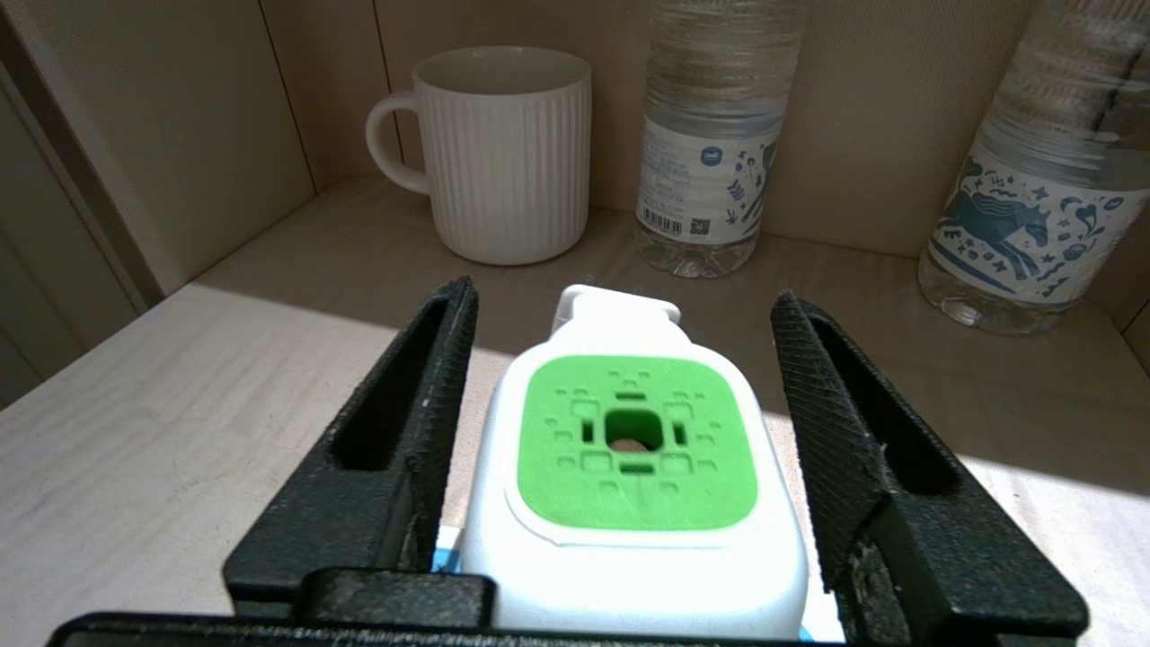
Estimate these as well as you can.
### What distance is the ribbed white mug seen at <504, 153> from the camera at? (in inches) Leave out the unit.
11.1

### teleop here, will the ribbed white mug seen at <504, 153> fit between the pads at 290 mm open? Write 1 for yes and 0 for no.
1

